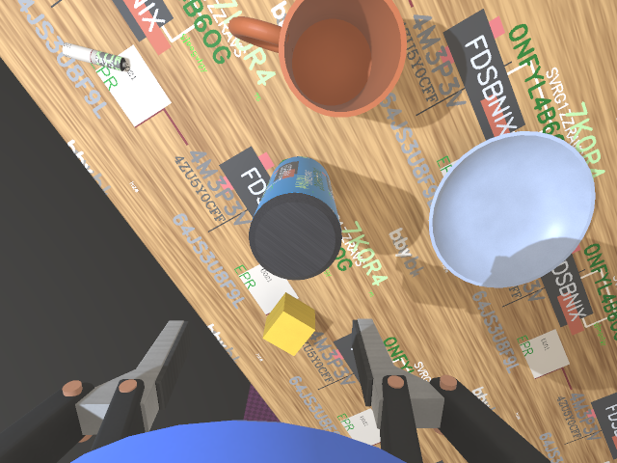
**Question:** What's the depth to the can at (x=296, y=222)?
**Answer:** 0.210 m

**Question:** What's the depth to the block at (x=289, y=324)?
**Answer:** 0.348 m

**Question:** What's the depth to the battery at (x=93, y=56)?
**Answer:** 0.295 m

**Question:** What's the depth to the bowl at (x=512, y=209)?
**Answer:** 0.343 m

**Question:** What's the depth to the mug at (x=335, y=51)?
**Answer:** 0.299 m

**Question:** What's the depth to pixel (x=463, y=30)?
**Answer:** 0.298 m

